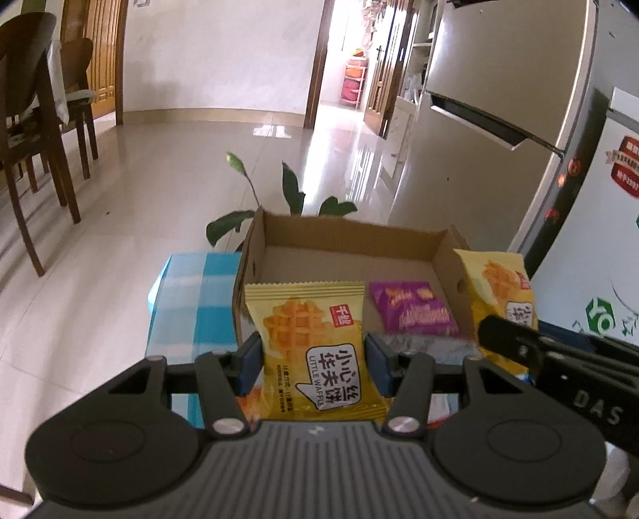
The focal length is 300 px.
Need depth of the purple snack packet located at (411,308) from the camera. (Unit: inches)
Approximately 13.0 inches
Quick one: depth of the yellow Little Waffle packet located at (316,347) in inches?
Approximately 5.5 inches
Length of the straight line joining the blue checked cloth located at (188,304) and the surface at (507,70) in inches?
Approximately 28.3 inches
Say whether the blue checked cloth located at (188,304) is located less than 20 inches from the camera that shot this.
Yes
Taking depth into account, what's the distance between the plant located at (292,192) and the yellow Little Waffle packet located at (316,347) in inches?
Approximately 24.5 inches
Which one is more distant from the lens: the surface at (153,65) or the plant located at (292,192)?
The surface at (153,65)
